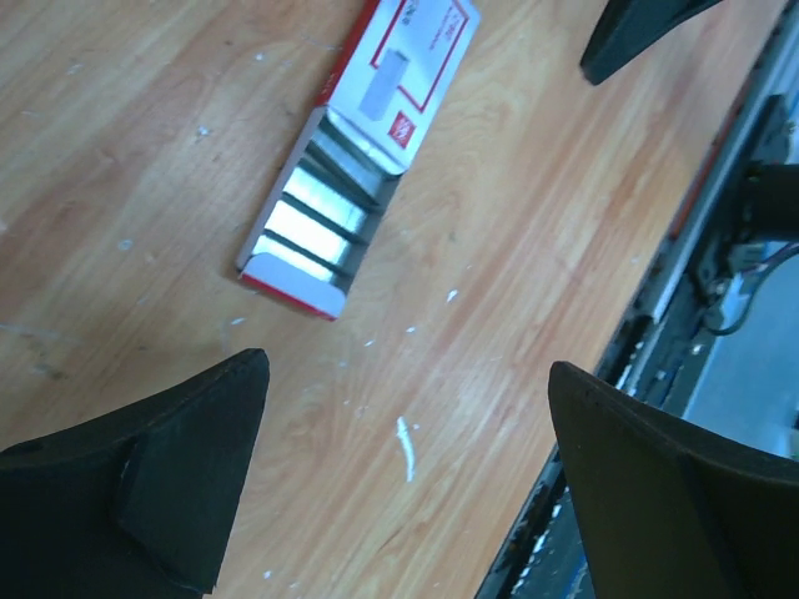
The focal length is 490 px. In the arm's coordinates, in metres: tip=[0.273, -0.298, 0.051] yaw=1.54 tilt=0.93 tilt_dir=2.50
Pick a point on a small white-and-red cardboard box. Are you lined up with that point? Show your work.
Small white-and-red cardboard box: pixel (383, 90)
Going straight down, the gripper lands at: (334, 336)
Offset right in the image ≈ 0.010 m
Offset up in the image ≈ 0.086 m
Image right, in the arm's axes = (cos(yaw), sin(yaw)) = (cos(1.54), sin(1.54)) = (0.031, 1.000)
Image up, in the arm's axes = (-sin(yaw), cos(yaw)) = (-1.000, 0.031)
Move = offset right × image right + offset up × image up = 0.010 × (0.031, 1.000) + 0.086 × (-1.000, 0.031) = (-0.086, 0.013) m
New position = tip + move = (0.273, -0.298) + (-0.086, 0.013) = (0.187, -0.285) m
Length of the move = √((-0.086)² + 0.013²) = 0.087 m
Lined up (within 0.02 m)? 0.087 ≥ 0.02, so no
